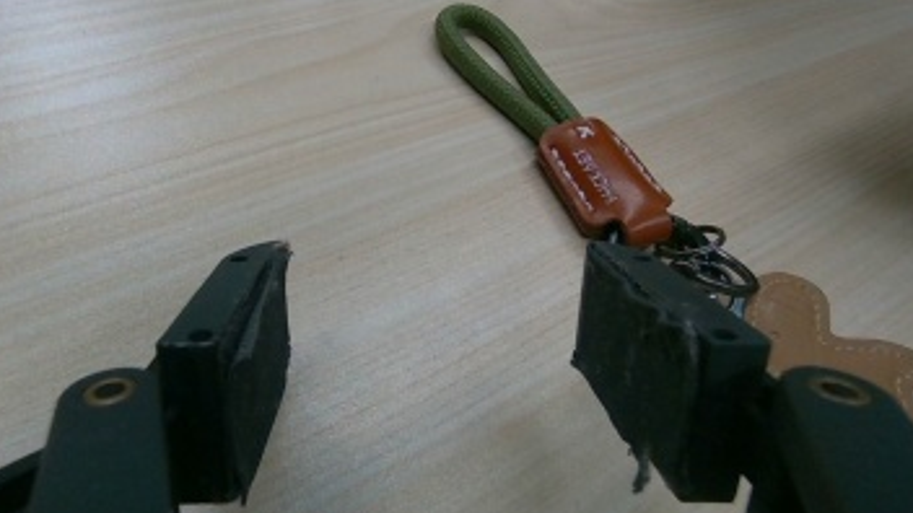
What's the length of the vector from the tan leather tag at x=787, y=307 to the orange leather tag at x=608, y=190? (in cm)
5.3 centimeters or so.

